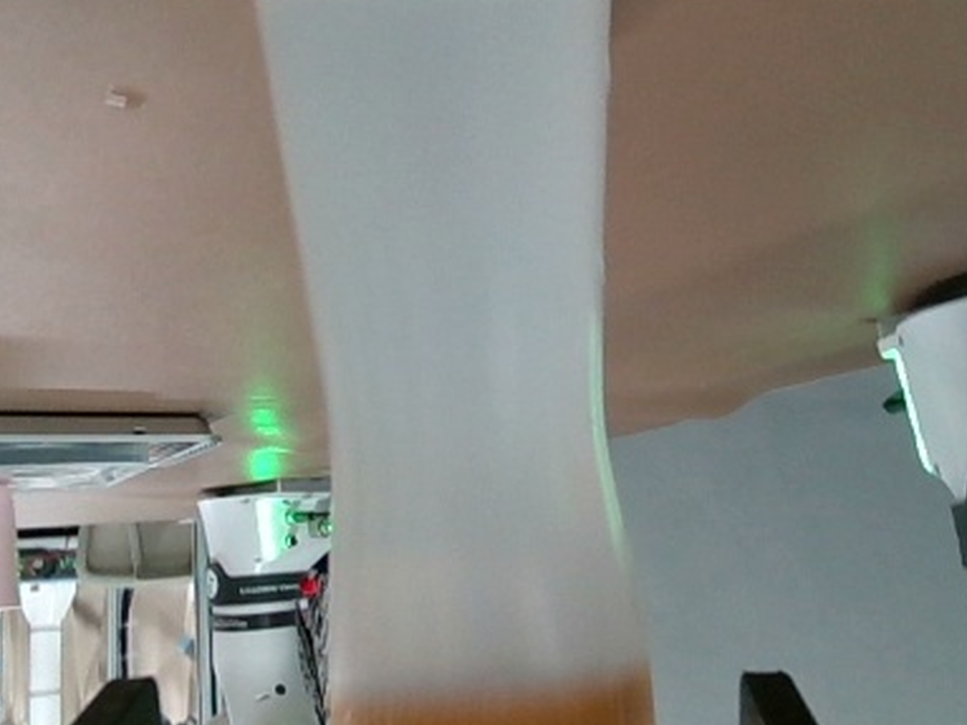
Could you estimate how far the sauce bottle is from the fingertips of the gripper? From the fingertips, the distance to the sauce bottle comes to 6.1 cm.
